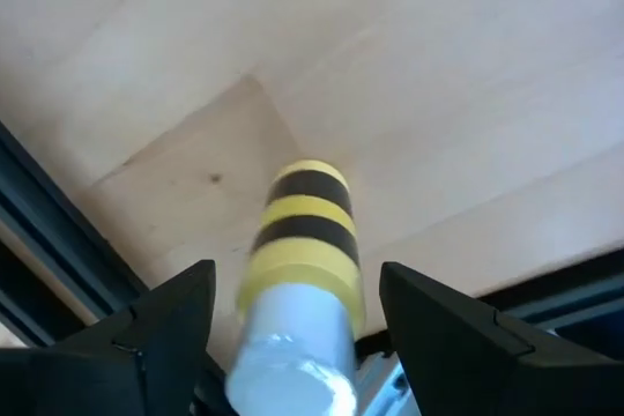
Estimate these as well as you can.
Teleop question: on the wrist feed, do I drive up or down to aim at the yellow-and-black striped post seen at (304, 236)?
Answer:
Up
